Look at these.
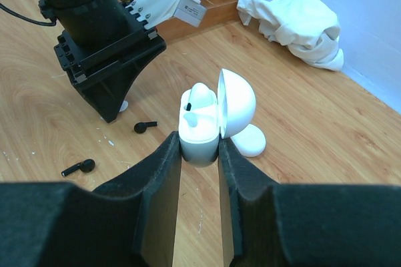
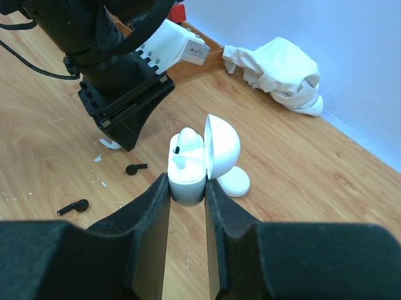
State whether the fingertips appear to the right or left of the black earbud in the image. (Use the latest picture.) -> Right
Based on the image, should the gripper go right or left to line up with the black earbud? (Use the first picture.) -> Left
